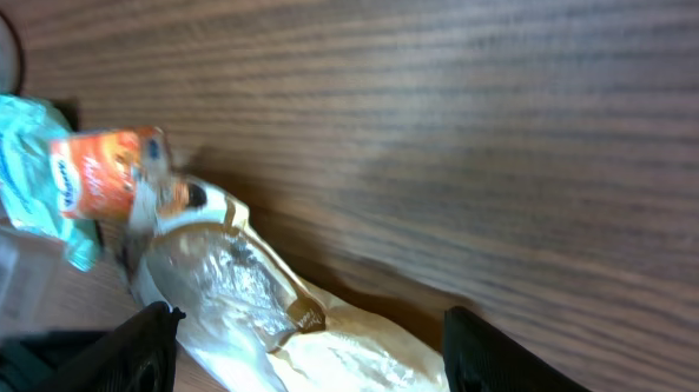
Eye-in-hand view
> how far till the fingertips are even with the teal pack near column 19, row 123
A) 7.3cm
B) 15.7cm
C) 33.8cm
B
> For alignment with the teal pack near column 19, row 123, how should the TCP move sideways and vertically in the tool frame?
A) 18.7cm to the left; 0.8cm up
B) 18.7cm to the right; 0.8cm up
A
